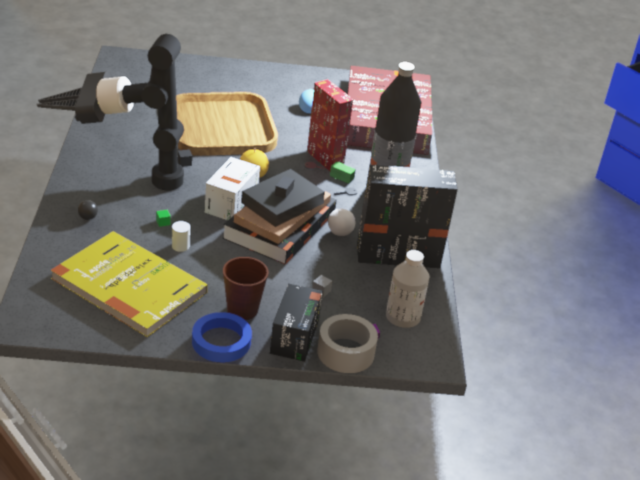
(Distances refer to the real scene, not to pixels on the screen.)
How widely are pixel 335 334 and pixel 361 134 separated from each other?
0.676 m

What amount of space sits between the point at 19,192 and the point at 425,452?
1509 millimetres

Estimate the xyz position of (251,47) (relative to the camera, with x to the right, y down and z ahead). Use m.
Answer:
(-0.268, -0.752, 4.199)

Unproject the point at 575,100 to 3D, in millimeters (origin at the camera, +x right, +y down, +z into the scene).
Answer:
(981, -536, 4124)

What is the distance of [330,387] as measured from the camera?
9.041 feet

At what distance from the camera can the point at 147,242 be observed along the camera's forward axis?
214.1 cm

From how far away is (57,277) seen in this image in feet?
6.598

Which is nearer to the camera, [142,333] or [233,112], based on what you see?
[142,333]

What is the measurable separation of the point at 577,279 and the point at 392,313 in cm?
137.3

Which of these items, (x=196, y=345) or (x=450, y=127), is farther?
(x=450, y=127)

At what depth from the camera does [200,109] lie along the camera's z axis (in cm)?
256.4

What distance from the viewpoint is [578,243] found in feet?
11.069

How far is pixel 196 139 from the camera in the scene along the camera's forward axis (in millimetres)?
2456

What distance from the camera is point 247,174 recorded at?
7.332ft

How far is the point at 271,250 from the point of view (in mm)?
2130

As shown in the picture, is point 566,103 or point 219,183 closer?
point 219,183

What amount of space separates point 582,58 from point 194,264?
2.787 metres

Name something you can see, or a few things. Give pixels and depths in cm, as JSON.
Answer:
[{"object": "cube", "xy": [322, 285], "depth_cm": 204.8}, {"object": "ball", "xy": [87, 210], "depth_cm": 215.3}]
